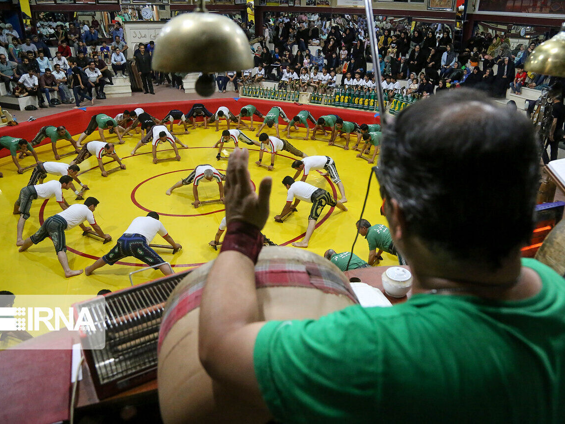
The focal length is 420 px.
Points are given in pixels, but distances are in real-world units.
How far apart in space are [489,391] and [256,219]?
68cm

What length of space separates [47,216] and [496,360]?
842cm

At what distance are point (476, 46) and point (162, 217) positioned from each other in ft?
43.9

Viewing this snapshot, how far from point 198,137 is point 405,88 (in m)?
7.63

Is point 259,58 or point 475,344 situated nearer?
point 475,344

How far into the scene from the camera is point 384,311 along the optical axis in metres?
0.87

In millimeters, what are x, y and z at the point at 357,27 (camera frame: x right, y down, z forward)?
(3524, -8728, 19559)

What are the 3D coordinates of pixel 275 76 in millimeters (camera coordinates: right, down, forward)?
(-290, -5763, 17684)

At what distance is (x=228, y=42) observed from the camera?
1.72m

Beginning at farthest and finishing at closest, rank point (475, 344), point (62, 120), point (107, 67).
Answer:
point (107, 67) → point (62, 120) → point (475, 344)

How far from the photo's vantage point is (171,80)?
17479 millimetres

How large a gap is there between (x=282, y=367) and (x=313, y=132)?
484 inches

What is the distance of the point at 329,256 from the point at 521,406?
4736mm

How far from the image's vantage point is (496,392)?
805 millimetres

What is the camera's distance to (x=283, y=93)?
14089mm

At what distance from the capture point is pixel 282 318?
3.84ft

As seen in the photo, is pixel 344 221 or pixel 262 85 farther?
pixel 262 85

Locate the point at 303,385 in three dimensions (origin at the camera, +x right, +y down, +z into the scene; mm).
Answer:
(41, 337, 806)

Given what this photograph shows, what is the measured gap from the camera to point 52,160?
34.3 ft

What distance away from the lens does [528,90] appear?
12428 millimetres

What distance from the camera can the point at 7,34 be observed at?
14.8m

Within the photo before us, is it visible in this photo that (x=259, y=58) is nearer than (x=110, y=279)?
No

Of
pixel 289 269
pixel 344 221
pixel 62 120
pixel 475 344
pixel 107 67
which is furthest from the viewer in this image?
pixel 107 67
